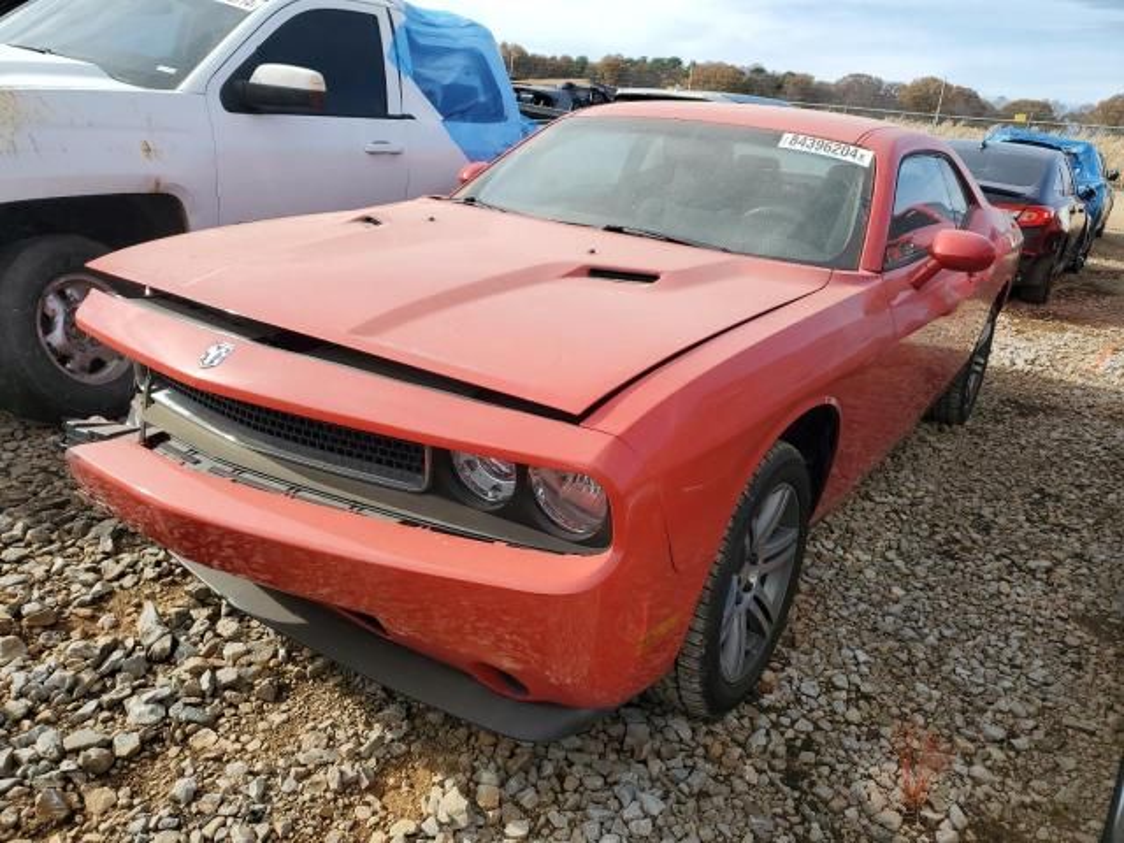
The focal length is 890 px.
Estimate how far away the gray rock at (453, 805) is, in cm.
207.4
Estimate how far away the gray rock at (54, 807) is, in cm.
196.9
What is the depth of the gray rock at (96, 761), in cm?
208.6
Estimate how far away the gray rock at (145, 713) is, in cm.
224.8
